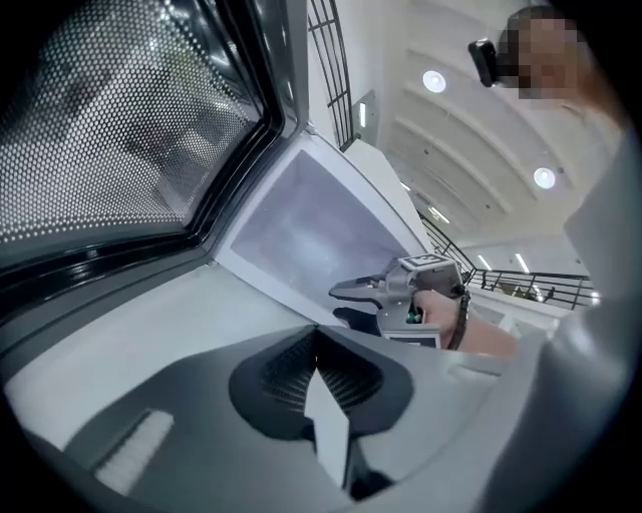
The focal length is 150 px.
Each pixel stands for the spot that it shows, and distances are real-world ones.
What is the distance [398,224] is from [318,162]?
0.16 metres

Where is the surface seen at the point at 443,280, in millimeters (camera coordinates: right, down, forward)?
(167, 33, 169)

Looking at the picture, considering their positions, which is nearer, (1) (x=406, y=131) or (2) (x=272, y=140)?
(2) (x=272, y=140)

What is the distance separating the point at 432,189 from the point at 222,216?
5.17 m

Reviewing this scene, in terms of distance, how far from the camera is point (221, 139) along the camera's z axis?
9.6cm

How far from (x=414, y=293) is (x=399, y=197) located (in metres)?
3.01

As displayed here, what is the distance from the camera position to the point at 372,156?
274.0 cm

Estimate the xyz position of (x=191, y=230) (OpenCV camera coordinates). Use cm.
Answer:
(-13.8, -2.6, 13.4)

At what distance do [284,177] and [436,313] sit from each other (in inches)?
9.92

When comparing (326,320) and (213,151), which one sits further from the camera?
(326,320)

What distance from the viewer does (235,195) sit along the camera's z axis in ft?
0.47

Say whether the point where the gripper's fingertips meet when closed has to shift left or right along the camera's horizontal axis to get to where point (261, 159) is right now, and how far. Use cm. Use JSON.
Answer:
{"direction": "left", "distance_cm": 6.8}

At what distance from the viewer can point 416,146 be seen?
120.11 inches

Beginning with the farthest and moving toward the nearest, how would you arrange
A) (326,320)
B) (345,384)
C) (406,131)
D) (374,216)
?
(406,131) → (326,320) → (374,216) → (345,384)

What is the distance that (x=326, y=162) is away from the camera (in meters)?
0.18

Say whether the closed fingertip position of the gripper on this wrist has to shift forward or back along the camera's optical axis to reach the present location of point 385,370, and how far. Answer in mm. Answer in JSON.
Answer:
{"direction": "back", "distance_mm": 57}

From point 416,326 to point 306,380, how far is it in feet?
0.33

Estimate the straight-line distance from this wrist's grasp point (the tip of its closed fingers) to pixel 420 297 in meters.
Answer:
0.12

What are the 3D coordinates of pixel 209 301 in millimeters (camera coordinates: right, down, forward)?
(-142, 59, 166)

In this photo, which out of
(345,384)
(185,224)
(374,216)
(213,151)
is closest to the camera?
(345,384)

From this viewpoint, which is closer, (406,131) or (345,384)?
(345,384)

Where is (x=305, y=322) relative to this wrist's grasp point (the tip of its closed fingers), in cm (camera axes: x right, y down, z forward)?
(-3.3, 7.0, 15.5)

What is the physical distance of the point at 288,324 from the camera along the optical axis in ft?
0.79

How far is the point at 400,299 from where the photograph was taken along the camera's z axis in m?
0.16

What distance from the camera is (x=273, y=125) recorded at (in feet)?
0.38

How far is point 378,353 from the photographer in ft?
0.21
